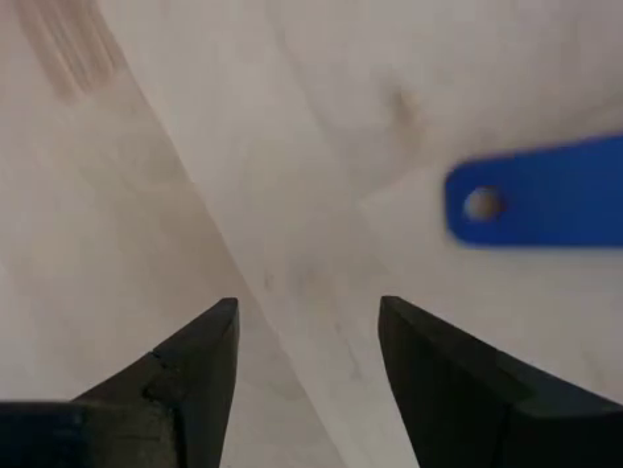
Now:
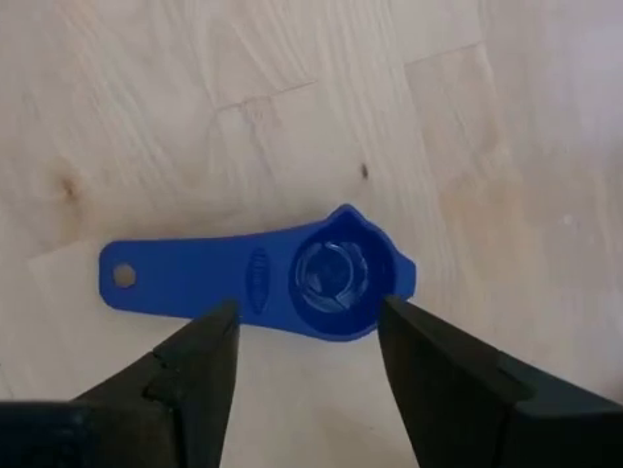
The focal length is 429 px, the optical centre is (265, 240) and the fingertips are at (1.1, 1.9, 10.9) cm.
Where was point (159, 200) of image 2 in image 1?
[523, 96]
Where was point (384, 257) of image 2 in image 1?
out of view
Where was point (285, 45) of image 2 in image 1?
out of view
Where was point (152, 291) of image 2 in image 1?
[523, 219]
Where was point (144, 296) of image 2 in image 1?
[510, 228]
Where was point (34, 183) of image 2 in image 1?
[362, 104]
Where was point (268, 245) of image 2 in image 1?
out of view
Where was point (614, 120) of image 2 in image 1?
out of view
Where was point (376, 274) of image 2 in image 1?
out of view
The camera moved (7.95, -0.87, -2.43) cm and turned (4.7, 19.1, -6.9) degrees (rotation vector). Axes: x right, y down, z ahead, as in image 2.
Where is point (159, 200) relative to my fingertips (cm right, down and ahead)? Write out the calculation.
In image 1: (523, 96)
Lens distortion: small
Without the rotation = (523, 96) rotated by (-4.7, -19.1, 6.9) degrees = (363, 169)
Shift in x = 363 - 159 = 204 px
Pixels from centre = 363 - 265 = 98 px
Depth = (focal length * move right - pixels from centre * move ahead) / shift = (429 * 7.95 - 98 * (-2.43)) / 204 = (3410.55 - (-238.14)) / 204 = 3648.69 / 204 = 17.9 cm
Right of the camera = (x - centre x) * depth / focal length = (159 - 265) * 17.9 / 429 = -4.4 cm
Down from the camera = (y - centre y) * depth / focal length = (200 - 240) * 17.9 / 429 = -1.7 cm
Offset = (right, down, depth) - fingertips = (-4.4, -1.7, 17.9) - (1.1, 1.9, 10.9) = (-5.5, -3.6, 7.0) cm
Between the fingers? no
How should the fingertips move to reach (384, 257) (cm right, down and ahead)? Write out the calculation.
In image 1: out of view, so can't triangulate
Estimated depth ≈ 18.4 cm
Right of the camera = (x - centre x) * depth / focal length = (384 - 265) * 18.4 / 429 = 5.1 cm
Down from the camera = (y - centre y) * depth / focal length = (257 - 240) * 18.4 / 429 = 0.7 cm
Offset = (right, down, depth) - fingertips = (5.1, 0.7, 18.4) - (1.1, 1.9, 10.9) = (4.0, -1.2, 7.5) cm
Between the fingers? no
